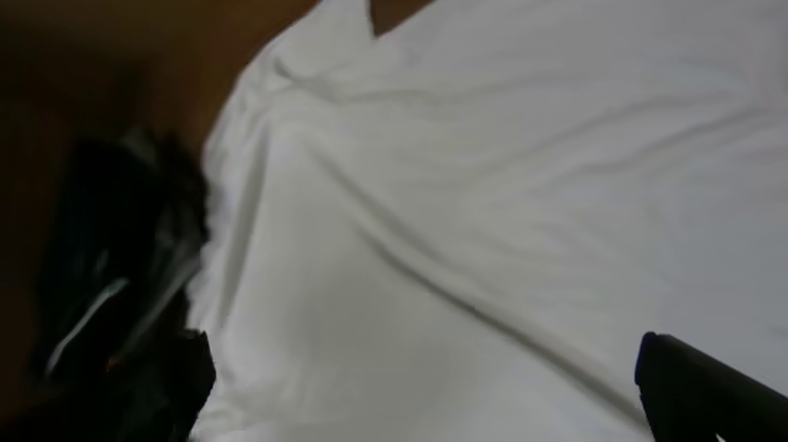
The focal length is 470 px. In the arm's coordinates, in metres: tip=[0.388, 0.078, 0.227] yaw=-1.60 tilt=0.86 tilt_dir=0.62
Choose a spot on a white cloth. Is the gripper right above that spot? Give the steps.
White cloth: pixel (592, 149)
Spot straight below the gripper: (646, 310)
Gap right in the picture ≈ -0.024 m
Gap up in the picture ≈ 0.107 m
Picture right, in the arm's axes = (cos(yaw), sin(yaw)) = (cos(-1.60), sin(-1.60)) = (-0.029, -1.000)
Picture up, in the arm's axes = (-sin(yaw), cos(yaw)) = (1.000, -0.029)
Move = gap right × picture right + gap up × picture up = -0.024 × (-0.029, -1.000) + 0.107 × (1.000, -0.029) = (0.108, 0.021) m
Goal = tip + move = (0.388, 0.078) + (0.108, 0.021) = (0.496, 0.099) m
Length of the move = √(0.108² + 0.021²) = 0.110 m
Lined up (within 0.02 m)? 0.110 ≥ 0.02, so no
